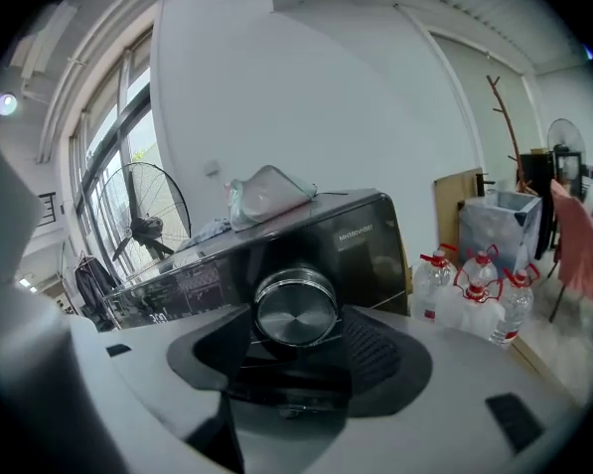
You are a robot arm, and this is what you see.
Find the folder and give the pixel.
Folder not found
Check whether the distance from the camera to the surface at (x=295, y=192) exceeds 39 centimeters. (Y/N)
N
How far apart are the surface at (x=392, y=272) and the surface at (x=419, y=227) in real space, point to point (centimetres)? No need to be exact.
About 124 centimeters
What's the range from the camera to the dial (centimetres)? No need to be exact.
About 9 centimeters
